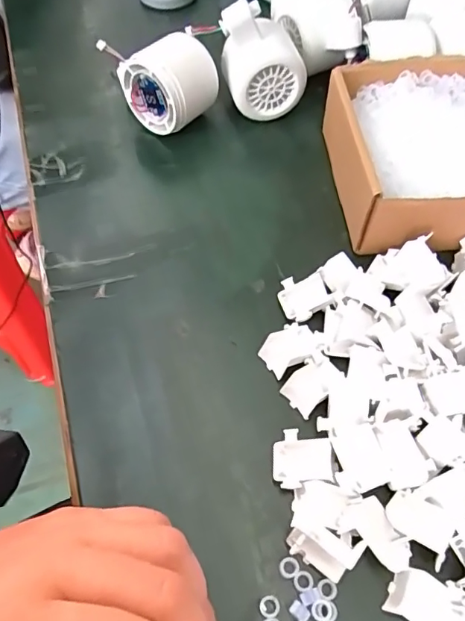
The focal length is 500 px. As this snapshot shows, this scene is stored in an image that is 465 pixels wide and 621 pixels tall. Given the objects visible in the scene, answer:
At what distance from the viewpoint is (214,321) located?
1.002 ft

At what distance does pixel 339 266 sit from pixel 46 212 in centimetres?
20.7

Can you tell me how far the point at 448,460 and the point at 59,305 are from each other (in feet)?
0.770

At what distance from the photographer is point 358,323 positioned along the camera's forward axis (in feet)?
0.941

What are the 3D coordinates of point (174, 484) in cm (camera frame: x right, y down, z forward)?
(-3.0, 8.9, 25.2)

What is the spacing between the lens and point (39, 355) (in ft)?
3.424

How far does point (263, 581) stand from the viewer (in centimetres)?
22.7

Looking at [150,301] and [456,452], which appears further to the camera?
[150,301]

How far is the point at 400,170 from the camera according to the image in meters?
0.328

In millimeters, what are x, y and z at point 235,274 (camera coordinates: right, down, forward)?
(2, -23, 322)

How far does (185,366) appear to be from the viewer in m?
0.289

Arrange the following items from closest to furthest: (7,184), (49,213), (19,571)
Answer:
1. (19,571)
2. (49,213)
3. (7,184)

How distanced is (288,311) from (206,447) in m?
0.096

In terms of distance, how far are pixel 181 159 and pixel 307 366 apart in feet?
0.668

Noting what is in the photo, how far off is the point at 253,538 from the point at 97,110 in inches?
13.24

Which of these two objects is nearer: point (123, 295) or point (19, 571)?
point (19, 571)

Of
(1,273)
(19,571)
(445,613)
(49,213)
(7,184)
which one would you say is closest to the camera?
(19,571)

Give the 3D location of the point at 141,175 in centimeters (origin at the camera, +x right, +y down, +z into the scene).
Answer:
(-6.9, -10.1, 37.9)

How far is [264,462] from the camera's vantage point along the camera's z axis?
257 millimetres

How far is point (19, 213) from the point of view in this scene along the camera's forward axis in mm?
1006

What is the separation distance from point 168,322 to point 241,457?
0.094 m

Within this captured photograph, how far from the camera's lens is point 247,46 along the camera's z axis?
0.384 m
